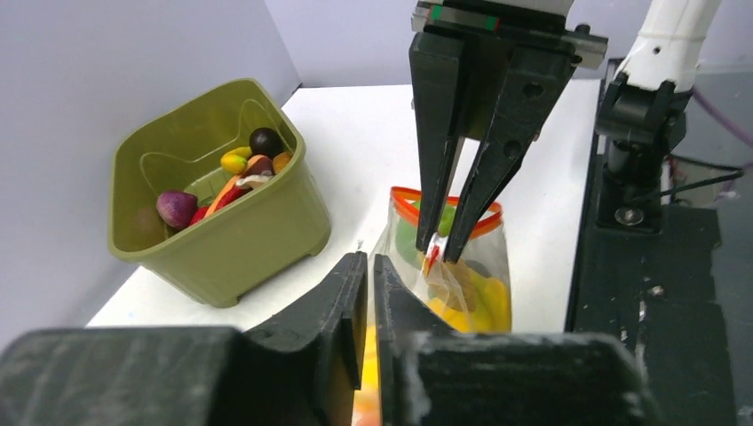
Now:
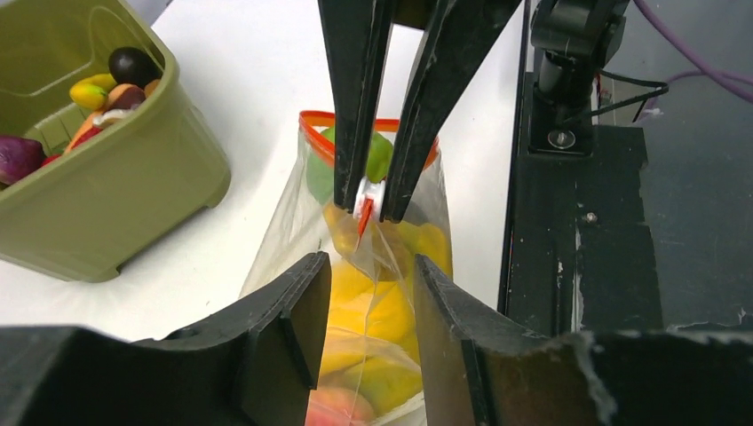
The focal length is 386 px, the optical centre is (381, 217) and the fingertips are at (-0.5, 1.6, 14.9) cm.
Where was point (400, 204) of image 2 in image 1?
[456, 251]
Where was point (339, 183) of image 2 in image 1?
[420, 235]
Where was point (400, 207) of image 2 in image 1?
[456, 253]
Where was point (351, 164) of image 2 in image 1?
[428, 223]
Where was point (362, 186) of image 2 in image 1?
[434, 238]
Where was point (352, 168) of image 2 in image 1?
[428, 225]
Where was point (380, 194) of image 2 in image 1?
[444, 244]
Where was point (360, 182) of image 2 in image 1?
[432, 235]
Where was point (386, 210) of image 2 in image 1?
[447, 255]
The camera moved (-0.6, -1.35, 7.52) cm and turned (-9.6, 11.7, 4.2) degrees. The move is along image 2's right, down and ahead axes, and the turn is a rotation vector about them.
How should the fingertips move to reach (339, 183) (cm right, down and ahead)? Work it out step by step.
In image 1: (420, 235)
Lens distortion: small
Without the rotation = (420, 235) rotated by (9.6, -11.7, -4.2) degrees = (340, 170)
Shift in y = 170 - 183 = -13 px
Pixels from centre = 170 - 217 = -47 px
Depth = (focal length × move down - pixels from centre × move ahead) / shift = (386 × (-1.35) - (-47) × 7.52) / (-13) = (-521.1 - (-353.44)) / (-13) = -167.66 / (-13) = 12.9 cm
Right of the camera = (x - centre x) × depth / focal length = (339 - 381) × 12.9 / 386 = -1.4 cm
Down from the camera = (y - centre y) × depth / focal length = (183 - 217) × 12.9 / 386 = -1.1 cm
Offset = (right, down, depth) - fingertips = (-1.4, -1.1, 12.9) - (-0.5, 1.6, 14.9) = (-0.9, -2.7, -2.0) cm
Between the fingers? no
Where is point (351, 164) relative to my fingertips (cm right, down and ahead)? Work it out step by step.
In image 1: (428, 223)
Lens distortion: small
Without the rotation = (428, 223) rotated by (9.6, -11.7, -4.2) degrees = (347, 157)
Shift in y = 157 - 164 = -7 px, too small to triangulate
Depth ≈ 13.0 cm
Right of the camera = (x - centre x) × depth / focal length = (351 - 381) × 13.0 / 386 = -1.0 cm
Down from the camera = (y - centre y) × depth / focal length = (164 - 217) × 13.0 / 386 = -1.8 cm
Offset = (right, down, depth) - fingertips = (-1.0, -1.8, 13.0) - (-0.5, 1.6, 14.9) = (-0.5, -3.4, -1.9) cm
Between the fingers? no
